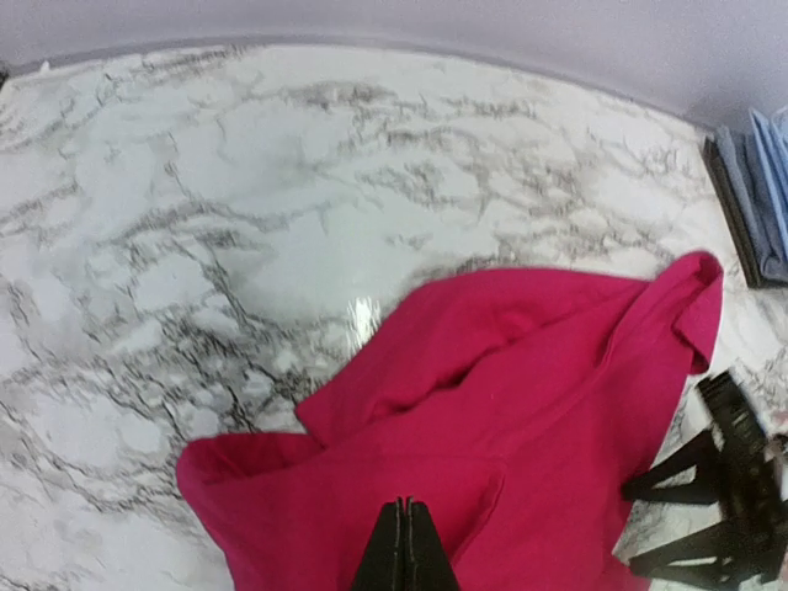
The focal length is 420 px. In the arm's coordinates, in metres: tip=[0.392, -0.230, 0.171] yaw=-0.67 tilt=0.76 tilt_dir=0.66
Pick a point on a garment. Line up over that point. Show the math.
Garment: at (512, 393)
Going straight down, the gripper lands at: (358, 473)
Offset right in the picture ≈ 0.093 m
Offset up in the picture ≈ 0.042 m
Picture right, in the arm's axes = (cos(yaw), sin(yaw)) = (cos(-0.67), sin(-0.67)) = (0.784, -0.621)
Picture up, in the arm's axes = (-sin(yaw), cos(yaw)) = (0.621, 0.784)
Move = offset right × picture right + offset up × picture up = 0.093 × (0.784, -0.621) + 0.042 × (0.621, 0.784) = (0.099, -0.025) m
Target = tip + move = (0.392, -0.230) + (0.099, -0.025) = (0.491, -0.255) m
Distance to move = √(0.099² + (-0.025)²) = 0.102 m
Lined up to begin with (within 0.02 m)? 0.102 ≥ 0.02, so no
